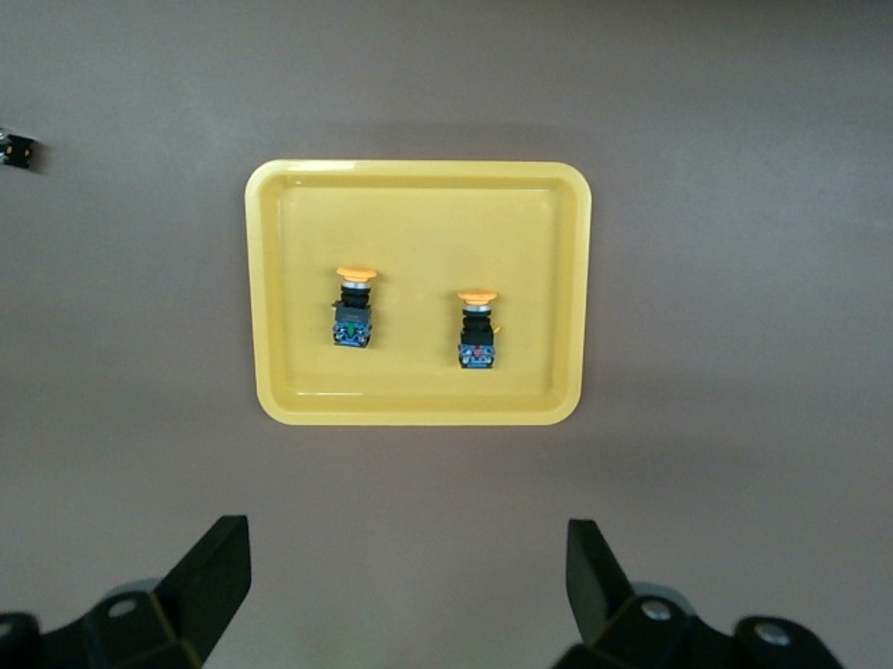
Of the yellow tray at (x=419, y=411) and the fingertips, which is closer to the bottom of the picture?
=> the fingertips
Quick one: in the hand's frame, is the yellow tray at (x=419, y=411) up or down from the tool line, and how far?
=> down 0.065 m
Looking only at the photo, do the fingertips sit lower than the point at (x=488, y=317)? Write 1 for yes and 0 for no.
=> 1
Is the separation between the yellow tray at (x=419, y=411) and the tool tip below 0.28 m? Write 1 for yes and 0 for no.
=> 0
